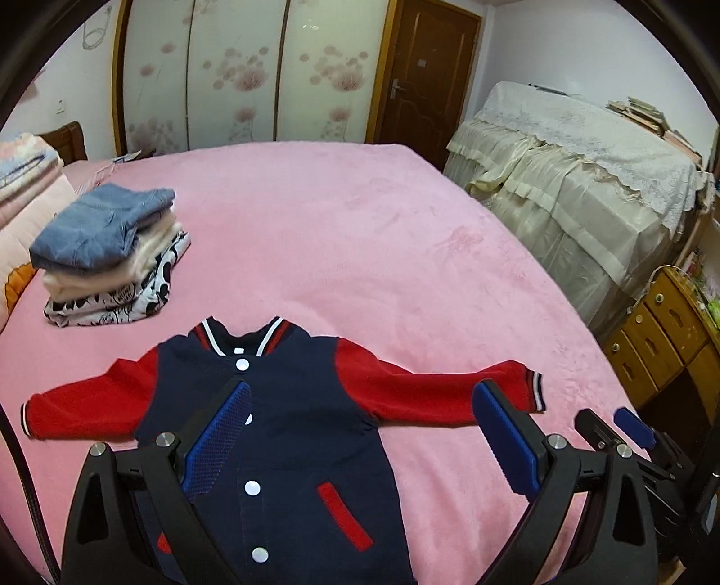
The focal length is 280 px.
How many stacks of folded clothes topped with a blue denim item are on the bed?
There is one stack topped with a blue denim item.
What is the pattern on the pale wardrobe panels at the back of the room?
Pinkish flowers
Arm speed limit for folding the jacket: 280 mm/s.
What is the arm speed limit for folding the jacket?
The arm speed limit is 280 mm/s.
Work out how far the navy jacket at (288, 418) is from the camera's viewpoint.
approximately 30.2cm
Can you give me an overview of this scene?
This is a bedroom with a large pink-covered bed, where a jacket is spread out near a stack of folded clothes. Behind the bed are pale wardrobe panels and a brown door, and on the right are a piece of furniture draped in white cloth and a wooden desk with drawers. Dark gripper arms with blue pads reach in from the bottom of the view.
